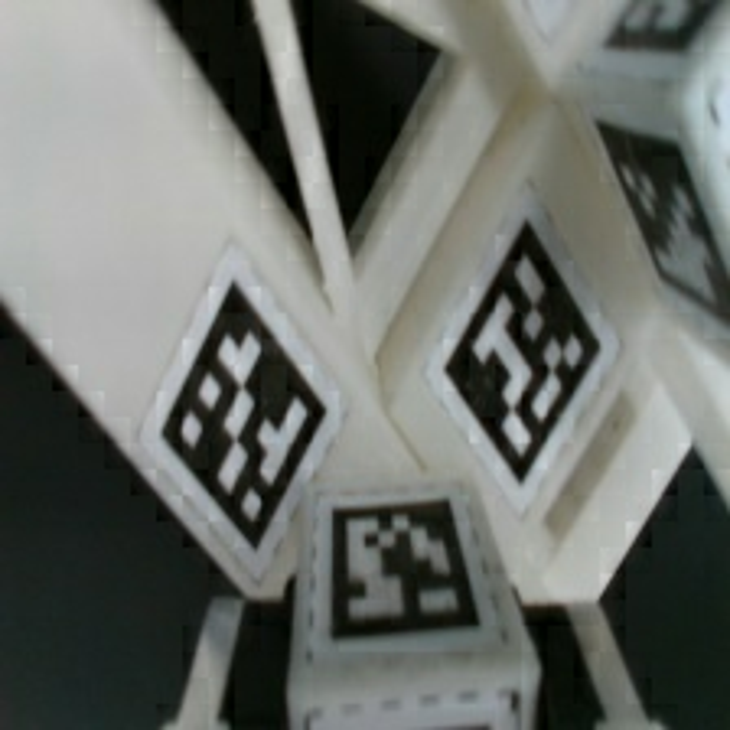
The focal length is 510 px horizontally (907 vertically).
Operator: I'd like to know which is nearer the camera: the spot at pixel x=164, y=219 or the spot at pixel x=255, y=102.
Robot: The spot at pixel x=164, y=219
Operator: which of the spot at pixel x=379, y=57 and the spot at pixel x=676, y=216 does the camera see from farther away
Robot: The spot at pixel x=379, y=57
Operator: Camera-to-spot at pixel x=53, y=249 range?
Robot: 7.9 cm
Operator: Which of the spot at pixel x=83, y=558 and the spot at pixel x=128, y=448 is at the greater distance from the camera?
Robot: The spot at pixel x=83, y=558
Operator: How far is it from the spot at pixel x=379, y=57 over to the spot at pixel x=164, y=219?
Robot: 9.9 cm
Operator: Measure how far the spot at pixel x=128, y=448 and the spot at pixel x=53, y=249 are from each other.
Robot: 2.1 cm
